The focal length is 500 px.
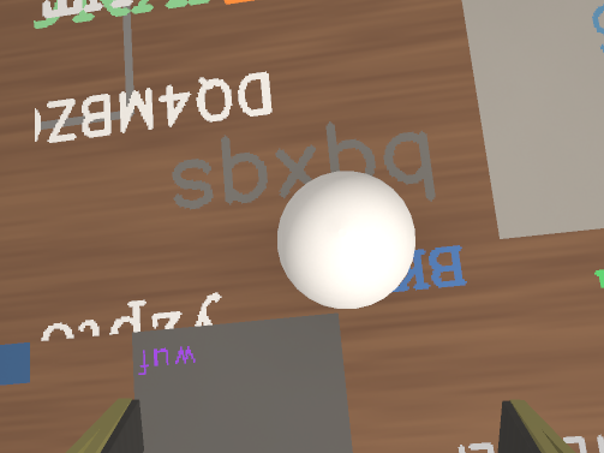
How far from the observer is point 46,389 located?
18.7 centimetres

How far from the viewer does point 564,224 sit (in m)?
0.171

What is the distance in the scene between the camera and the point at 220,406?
0.179 m

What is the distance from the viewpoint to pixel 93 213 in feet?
0.632

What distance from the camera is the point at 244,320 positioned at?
181mm

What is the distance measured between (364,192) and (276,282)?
2.19 inches

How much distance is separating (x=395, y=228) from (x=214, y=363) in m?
0.084

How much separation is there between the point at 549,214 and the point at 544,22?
0.071m

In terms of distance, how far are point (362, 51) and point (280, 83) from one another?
1.30 inches

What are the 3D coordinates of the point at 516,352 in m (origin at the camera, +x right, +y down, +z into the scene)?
(0.072, 0.042, 0.168)

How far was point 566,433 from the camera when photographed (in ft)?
0.537

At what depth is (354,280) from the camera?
5.50 inches

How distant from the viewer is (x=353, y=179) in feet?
0.480

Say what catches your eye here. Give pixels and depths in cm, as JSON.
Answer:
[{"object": "ball", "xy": [346, 239], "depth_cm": 13.7}]

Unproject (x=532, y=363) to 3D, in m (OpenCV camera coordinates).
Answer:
(0.076, 0.045, 0.167)
